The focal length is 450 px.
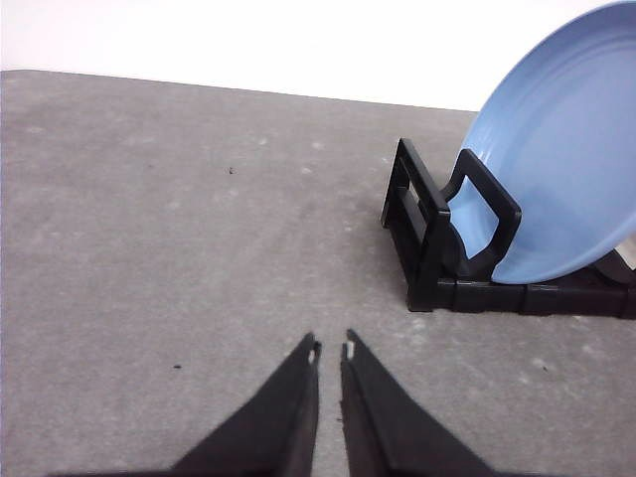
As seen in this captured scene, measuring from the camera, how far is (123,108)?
0.56 meters

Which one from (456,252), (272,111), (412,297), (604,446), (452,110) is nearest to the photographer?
(604,446)

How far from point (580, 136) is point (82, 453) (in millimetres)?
353

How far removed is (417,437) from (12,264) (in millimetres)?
320

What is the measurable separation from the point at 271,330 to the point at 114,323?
0.303 feet

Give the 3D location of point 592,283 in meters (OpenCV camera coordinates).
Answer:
(0.188, 0.033, 0.327)

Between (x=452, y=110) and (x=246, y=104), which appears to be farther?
(x=452, y=110)

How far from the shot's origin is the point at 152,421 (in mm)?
220

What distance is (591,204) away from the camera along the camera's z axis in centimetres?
28.7

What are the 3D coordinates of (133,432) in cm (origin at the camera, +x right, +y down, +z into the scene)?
(-9.3, 9.2, 21.4)

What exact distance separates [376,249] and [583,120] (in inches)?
6.96

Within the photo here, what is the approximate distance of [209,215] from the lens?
1.254 feet

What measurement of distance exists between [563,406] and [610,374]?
0.05 metres

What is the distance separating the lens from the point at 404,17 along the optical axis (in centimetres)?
65.0

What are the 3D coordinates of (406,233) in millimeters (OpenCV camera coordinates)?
(58, -4, 346)

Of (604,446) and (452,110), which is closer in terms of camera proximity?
(604,446)

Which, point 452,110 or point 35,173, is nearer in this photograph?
point 35,173

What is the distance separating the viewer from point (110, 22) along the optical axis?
0.63 metres

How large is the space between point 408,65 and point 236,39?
0.847 feet

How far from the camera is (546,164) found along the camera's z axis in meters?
0.34

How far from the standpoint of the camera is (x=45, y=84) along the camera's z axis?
0.60 metres

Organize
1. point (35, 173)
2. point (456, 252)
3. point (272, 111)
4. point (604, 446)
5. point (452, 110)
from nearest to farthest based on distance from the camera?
point (604, 446), point (456, 252), point (35, 173), point (272, 111), point (452, 110)

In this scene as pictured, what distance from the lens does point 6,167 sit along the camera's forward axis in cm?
40.9
